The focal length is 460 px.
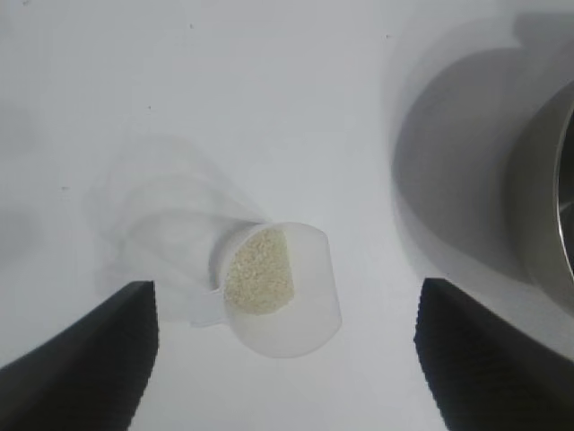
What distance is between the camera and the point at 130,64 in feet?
0.978

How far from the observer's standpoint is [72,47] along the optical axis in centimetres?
28.9

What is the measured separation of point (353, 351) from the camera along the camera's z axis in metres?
0.353

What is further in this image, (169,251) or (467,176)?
(467,176)

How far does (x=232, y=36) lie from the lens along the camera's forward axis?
1.041 ft

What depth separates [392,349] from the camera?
0.363 meters

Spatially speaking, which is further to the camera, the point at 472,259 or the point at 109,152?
the point at 472,259

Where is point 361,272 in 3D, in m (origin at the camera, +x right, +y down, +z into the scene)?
(0.051, 0.053, 0.351)

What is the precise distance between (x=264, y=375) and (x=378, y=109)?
0.690 ft

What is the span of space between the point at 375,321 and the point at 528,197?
14.5 centimetres

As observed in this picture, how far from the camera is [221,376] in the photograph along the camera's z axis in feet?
1.051

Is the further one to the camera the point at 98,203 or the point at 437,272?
the point at 437,272

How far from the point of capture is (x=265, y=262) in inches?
12.59

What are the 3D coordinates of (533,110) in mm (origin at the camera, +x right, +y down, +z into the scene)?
(198, -75, 388)

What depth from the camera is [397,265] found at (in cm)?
35.9

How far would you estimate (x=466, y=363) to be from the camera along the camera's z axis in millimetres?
96

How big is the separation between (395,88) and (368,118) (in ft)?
0.108

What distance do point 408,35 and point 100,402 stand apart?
337 millimetres

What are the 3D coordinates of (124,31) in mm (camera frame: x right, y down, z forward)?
(-107, -107, 297)

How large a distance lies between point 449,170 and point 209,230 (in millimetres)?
193

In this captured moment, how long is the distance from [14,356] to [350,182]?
0.243m
